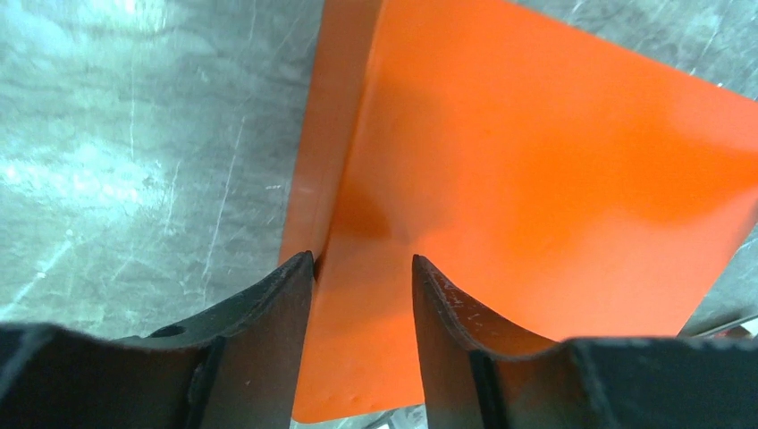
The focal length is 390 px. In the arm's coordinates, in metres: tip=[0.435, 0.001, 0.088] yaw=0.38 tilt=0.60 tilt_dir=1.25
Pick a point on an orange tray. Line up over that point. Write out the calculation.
Orange tray: pixel (519, 154)
Going straight down, the gripper lands at: (359, 258)
Offset right in the image ~ 0.070 m
Offset up in the image ~ 0.036 m
Image right, in the arm's axes = (cos(yaw), sin(yaw)) = (cos(0.38), sin(0.38)) = (0.929, 0.371)
Image up, in the arm's axes = (-sin(yaw), cos(yaw)) = (-0.371, 0.929)
Move = offset right * image right + offset up * image up = 0.070 * (0.929, 0.371) + 0.036 * (-0.371, 0.929) = (0.052, 0.059) m
Goal = tip + move = (0.435, 0.001) + (0.052, 0.059) = (0.487, 0.060) m
Length of the move = sqrt(0.052**2 + 0.059**2) = 0.079 m
Lined up to begin with (within 0.02 m)? 0.079 >= 0.02, so no
